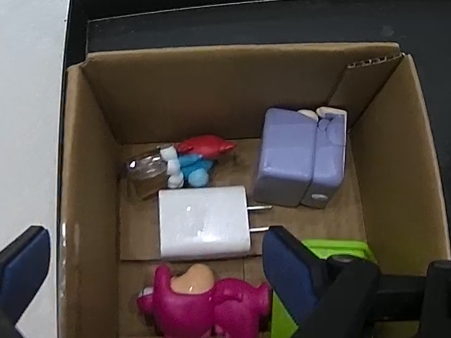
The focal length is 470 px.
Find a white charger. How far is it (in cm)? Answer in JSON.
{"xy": [206, 221], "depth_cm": 23.3}
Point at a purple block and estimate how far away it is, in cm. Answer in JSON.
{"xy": [290, 133], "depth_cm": 22.9}
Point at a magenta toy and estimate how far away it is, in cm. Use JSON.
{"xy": [192, 307], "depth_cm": 21.4}
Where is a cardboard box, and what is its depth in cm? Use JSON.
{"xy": [129, 102], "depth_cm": 23.9}
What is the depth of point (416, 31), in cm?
29.7
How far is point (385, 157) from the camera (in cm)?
21.4
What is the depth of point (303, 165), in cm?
22.1
